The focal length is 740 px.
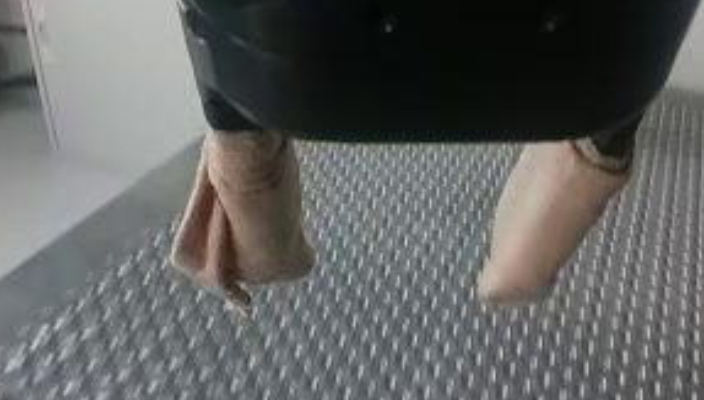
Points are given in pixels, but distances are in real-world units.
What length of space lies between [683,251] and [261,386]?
0.335 metres

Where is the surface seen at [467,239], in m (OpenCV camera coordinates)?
(0.086, 0.029, 0.556)

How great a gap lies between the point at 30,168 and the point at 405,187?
5.502ft

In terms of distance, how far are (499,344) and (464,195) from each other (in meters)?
0.180

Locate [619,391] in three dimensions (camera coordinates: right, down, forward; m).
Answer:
(0.154, 0.111, 0.429)

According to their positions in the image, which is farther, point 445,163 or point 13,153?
point 13,153

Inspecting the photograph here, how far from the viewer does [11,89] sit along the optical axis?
7.345 feet

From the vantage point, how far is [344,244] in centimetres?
54.4

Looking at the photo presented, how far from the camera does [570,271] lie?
0.527m

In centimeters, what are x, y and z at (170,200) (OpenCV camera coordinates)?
(-14.2, 0.0, 58.6)

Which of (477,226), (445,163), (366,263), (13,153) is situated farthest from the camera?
(13,153)

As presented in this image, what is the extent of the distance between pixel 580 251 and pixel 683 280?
7.2cm

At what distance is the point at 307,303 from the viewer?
1.590ft

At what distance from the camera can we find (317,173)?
0.632 m

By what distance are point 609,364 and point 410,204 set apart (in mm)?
205

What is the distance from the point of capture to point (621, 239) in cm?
56.5

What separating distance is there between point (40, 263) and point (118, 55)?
131.3 cm

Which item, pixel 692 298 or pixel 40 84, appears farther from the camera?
pixel 40 84

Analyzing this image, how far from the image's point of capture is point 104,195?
6.302 ft

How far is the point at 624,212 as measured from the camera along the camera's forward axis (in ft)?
1.963

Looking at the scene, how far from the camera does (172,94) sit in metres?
1.724

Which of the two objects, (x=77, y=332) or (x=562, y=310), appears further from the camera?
(x=562, y=310)

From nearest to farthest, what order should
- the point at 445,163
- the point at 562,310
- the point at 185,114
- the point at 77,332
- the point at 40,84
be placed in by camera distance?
the point at 77,332, the point at 562,310, the point at 445,163, the point at 185,114, the point at 40,84
